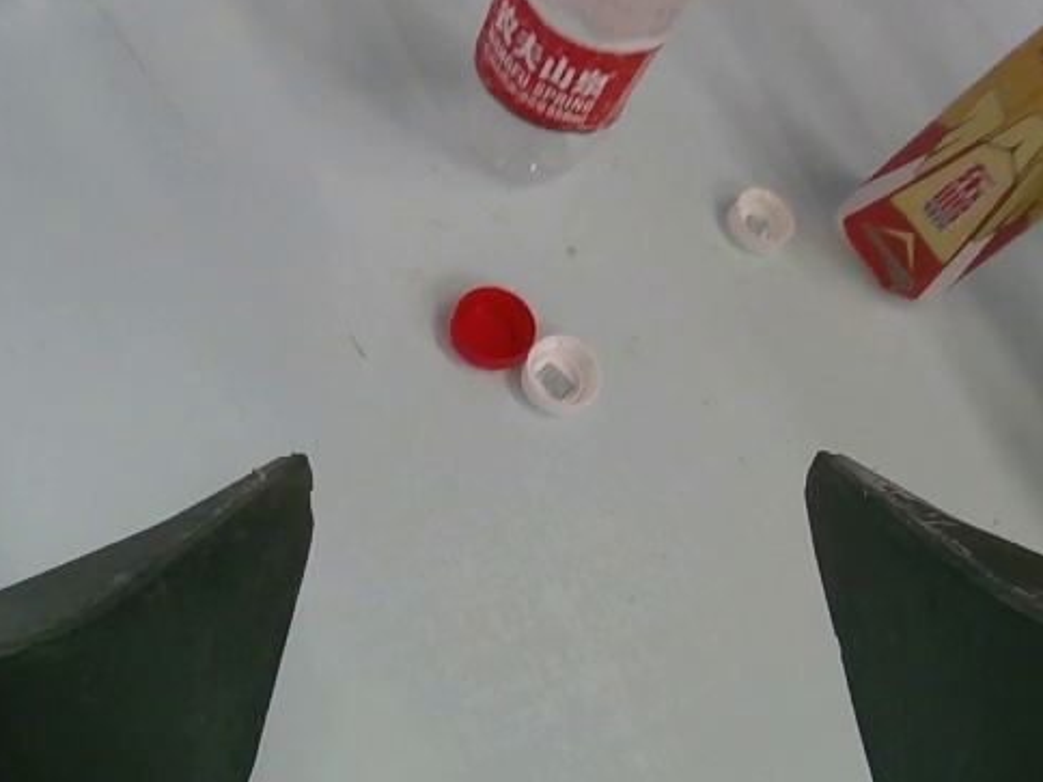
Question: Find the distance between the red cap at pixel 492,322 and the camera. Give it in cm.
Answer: 32.9cm

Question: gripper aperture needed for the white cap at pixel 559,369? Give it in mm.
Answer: 32mm

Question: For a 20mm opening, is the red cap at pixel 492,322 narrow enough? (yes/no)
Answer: No

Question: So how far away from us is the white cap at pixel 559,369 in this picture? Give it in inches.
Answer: 13.3in

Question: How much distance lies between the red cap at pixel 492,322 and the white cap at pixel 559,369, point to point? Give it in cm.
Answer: 3.3cm

